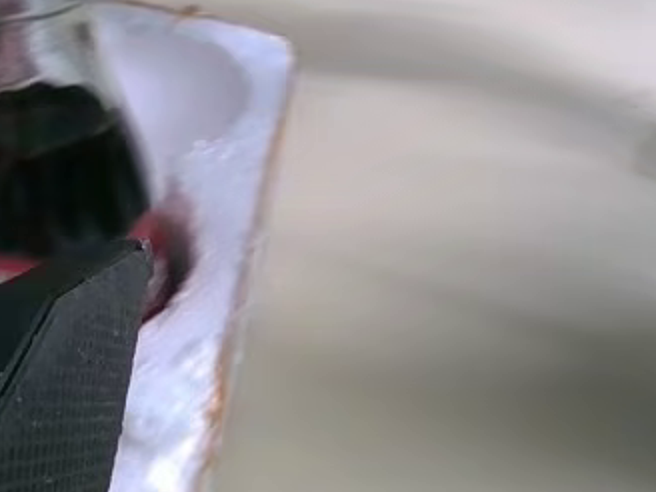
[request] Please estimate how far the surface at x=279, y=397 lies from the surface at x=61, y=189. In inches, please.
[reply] 5.3 inches
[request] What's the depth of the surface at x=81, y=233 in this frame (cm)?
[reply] 18.8 centimeters
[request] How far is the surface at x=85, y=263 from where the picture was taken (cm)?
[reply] 8.8 centimeters
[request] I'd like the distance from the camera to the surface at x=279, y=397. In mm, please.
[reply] 288 millimeters
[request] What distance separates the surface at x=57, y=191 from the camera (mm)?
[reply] 181 millimeters
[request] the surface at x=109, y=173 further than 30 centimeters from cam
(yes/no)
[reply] no
